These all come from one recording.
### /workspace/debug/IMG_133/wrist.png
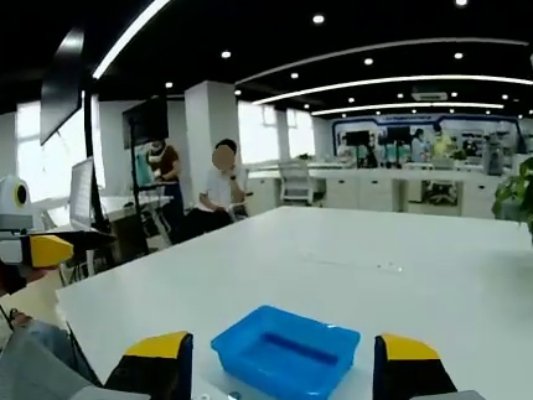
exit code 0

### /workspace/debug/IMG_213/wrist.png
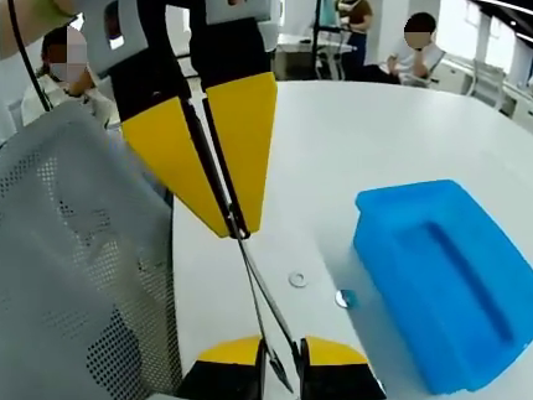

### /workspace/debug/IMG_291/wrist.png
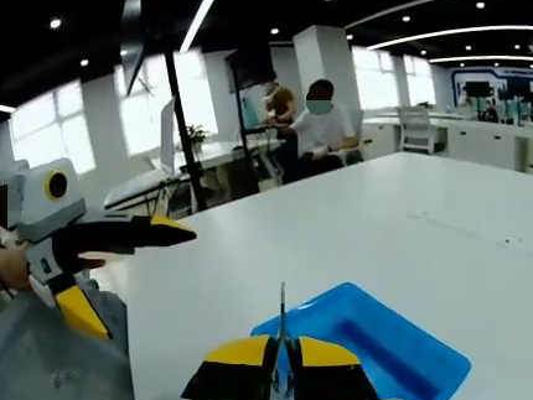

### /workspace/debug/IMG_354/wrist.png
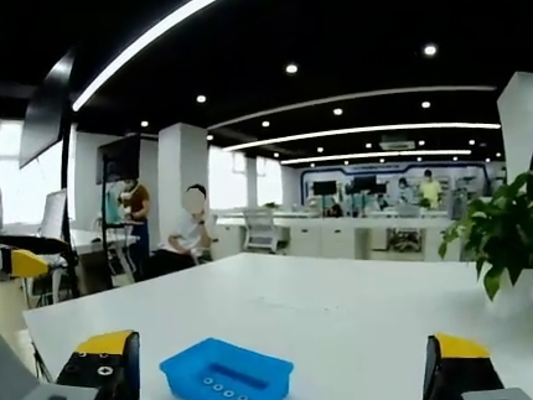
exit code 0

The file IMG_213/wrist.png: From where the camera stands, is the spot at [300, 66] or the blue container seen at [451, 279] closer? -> the blue container seen at [451, 279]
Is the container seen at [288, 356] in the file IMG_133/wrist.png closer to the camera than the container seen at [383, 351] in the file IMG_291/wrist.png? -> no
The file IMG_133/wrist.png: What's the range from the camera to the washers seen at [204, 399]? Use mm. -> 249 mm
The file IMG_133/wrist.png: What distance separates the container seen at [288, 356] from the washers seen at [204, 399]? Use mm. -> 132 mm
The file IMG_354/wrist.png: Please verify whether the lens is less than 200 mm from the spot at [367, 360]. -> no
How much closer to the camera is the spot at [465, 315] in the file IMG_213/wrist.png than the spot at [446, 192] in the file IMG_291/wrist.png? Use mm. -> 412 mm
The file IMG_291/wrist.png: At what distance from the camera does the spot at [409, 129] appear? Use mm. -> 2456 mm
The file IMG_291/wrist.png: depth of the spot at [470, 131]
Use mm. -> 1803 mm
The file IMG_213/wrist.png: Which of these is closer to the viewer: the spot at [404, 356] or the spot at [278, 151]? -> the spot at [404, 356]
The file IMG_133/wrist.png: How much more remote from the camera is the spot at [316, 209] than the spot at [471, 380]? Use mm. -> 925 mm
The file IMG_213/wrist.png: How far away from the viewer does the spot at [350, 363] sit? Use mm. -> 72 mm
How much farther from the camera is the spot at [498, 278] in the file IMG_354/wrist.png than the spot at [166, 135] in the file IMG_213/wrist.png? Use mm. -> 278 mm
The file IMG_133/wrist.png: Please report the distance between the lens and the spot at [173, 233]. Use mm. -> 2332 mm
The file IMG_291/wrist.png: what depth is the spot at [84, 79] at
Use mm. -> 3136 mm
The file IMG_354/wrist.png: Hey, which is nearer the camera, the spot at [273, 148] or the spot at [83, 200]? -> the spot at [83, 200]
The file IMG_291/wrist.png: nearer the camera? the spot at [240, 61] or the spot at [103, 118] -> the spot at [240, 61]
